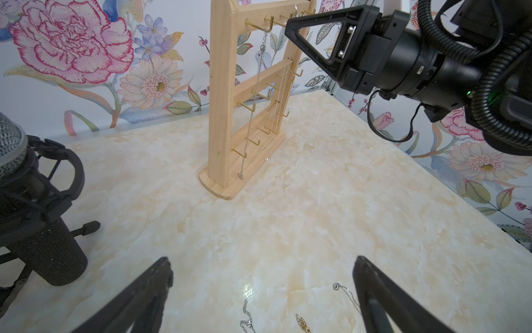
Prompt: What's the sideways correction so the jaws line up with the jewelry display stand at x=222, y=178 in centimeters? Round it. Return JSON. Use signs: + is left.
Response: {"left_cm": 7}

